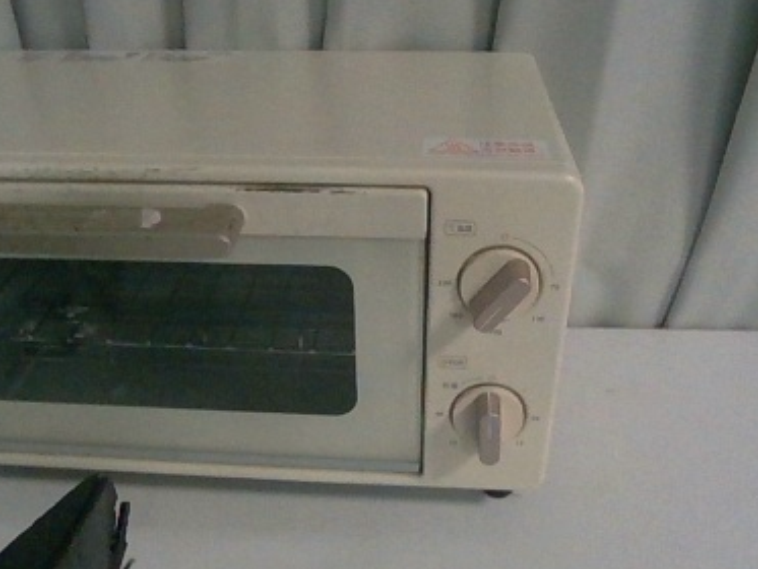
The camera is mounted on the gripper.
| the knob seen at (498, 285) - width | 1.4 inches |
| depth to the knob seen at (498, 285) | 13.7 inches |
